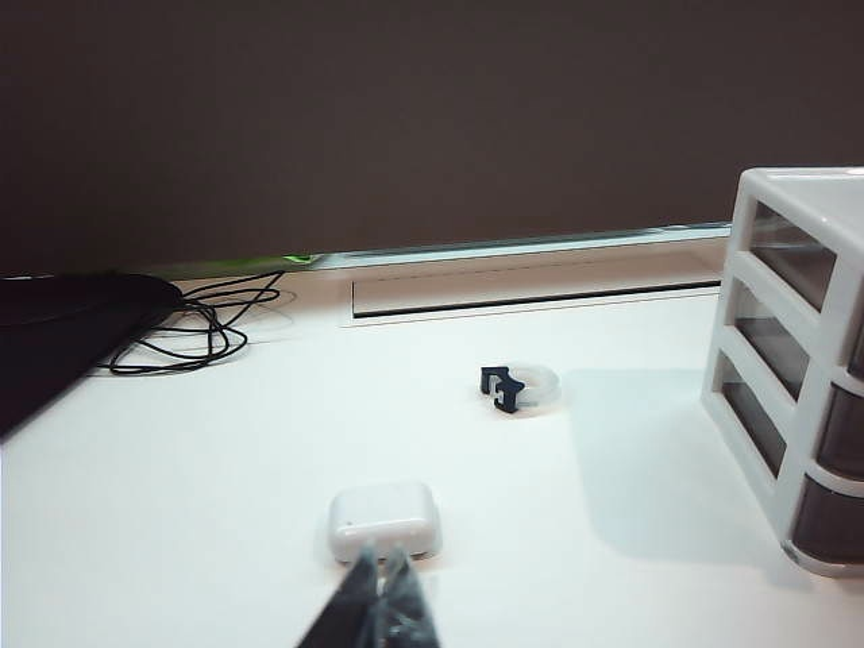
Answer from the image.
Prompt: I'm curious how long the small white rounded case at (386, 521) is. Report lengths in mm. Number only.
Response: 56

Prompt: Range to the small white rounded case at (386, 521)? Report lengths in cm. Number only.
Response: 30.8

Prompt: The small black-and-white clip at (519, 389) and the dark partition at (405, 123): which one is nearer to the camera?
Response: small black-and-white clip

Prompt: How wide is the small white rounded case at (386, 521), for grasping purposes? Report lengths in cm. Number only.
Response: 3.8

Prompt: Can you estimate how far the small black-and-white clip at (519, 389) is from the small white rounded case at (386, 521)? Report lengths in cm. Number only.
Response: 15.3

